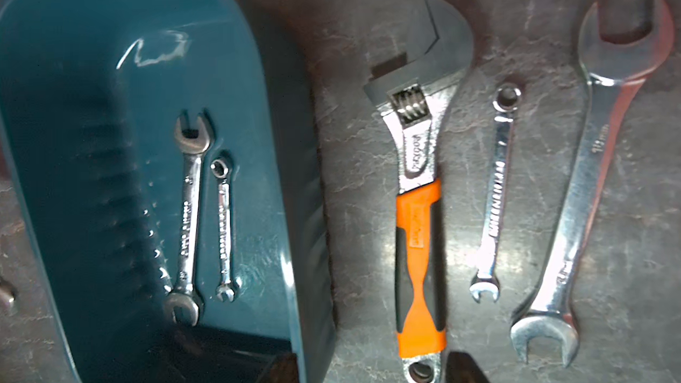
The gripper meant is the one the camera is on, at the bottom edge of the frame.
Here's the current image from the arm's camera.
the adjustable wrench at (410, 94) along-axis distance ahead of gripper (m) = 0.112
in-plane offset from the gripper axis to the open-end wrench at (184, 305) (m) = left: 0.137, down: 0.115
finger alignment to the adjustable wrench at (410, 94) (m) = right: 0.020, up: 0.040
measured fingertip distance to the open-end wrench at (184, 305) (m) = 0.224
